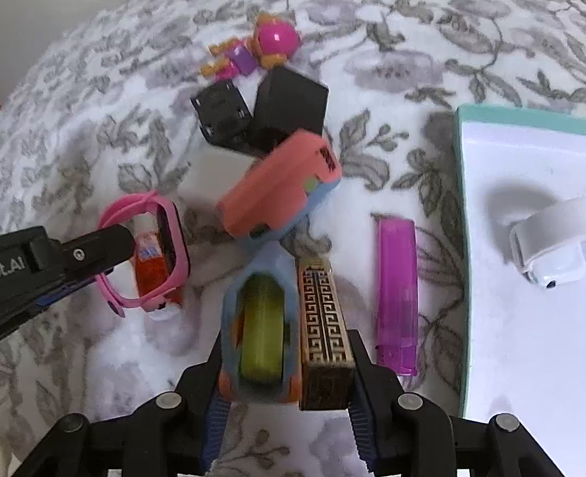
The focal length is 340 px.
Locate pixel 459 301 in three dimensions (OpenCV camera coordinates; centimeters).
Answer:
(8.6, 3.2, 15.6)

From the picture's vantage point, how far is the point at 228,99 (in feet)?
0.723

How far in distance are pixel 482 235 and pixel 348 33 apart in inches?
8.15

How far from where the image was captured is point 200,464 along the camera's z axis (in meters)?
0.061

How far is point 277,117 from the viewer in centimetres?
18.3

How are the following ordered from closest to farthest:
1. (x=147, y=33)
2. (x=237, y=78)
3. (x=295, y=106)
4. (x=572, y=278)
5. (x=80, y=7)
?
(x=572, y=278) < (x=295, y=106) < (x=237, y=78) < (x=147, y=33) < (x=80, y=7)

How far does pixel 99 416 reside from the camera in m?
0.174

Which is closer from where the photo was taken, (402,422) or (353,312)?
(402,422)

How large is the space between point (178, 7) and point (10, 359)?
0.487 metres

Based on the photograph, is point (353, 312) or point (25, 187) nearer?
point (353, 312)

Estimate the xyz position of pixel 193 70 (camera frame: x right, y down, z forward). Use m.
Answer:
(-0.097, -0.165, 0.288)

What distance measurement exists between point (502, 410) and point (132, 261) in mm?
241

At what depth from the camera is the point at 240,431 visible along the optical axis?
0.155 m

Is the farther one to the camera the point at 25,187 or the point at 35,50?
the point at 35,50

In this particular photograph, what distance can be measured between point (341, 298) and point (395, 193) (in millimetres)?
69

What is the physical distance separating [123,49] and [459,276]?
480 millimetres

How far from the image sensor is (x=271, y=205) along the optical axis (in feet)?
0.557

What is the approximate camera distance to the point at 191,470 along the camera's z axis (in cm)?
6.2

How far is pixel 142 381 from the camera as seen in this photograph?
0.178 meters

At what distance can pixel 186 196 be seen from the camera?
0.641ft

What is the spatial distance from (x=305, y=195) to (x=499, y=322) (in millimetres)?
123

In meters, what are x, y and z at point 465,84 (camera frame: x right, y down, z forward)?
(0.128, -0.115, 0.206)

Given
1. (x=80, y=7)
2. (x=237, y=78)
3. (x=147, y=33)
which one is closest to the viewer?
(x=237, y=78)
